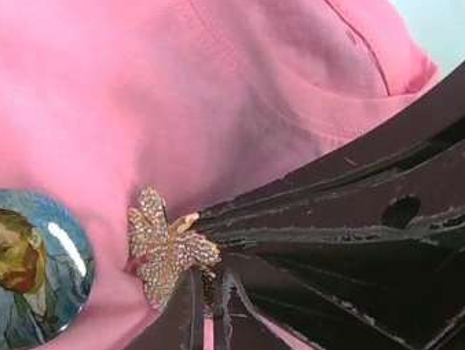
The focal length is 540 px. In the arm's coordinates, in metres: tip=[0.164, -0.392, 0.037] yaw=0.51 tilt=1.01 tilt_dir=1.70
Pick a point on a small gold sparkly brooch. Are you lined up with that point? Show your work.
Small gold sparkly brooch: at (164, 250)
Spot straight below the gripper: (170, 278)
Offset right in the picture ~ -0.006 m
Offset up in the picture ~ 0.009 m
Picture right, in the arm's axes = (cos(yaw), sin(yaw)) = (cos(0.51), sin(0.51)) = (0.873, 0.488)
Picture up, in the arm's axes = (-sin(yaw), cos(yaw)) = (-0.488, 0.873)
Move = offset right * picture right + offset up * picture up = -0.006 * (0.873, 0.488) + 0.009 * (-0.488, 0.873) = (-0.010, 0.005) m
New position = tip + move = (0.164, -0.392) + (-0.010, 0.005) = (0.154, -0.387) m
Distance to move = sqrt((-0.010)**2 + 0.005**2) = 0.011 m
Lined up (within 0.02 m)? 0.011 < 0.02, so yes
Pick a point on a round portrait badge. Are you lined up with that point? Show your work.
Round portrait badge: at (8, 265)
Spot straight below the gripper: (170, 278)
Offset right in the picture ~ -0.049 m
Offset up in the picture ~ 0.006 m
Picture right, in the arm's axes = (cos(yaw), sin(yaw)) = (cos(0.51), sin(0.51)) = (0.873, 0.488)
Picture up, in the arm's axes = (-sin(yaw), cos(yaw)) = (-0.488, 0.873)
Move = offset right * picture right + offset up * picture up = -0.049 * (0.873, 0.488) + 0.006 * (-0.488, 0.873) = (-0.046, -0.019) m
New position = tip + move = (0.164, -0.392) + (-0.046, -0.019) = (0.118, -0.411) m
Distance to move = sqrt((-0.046)**2 + (-0.019)**2) = 0.050 m
Lined up (within 0.02 m)? 0.050 >= 0.02, so no
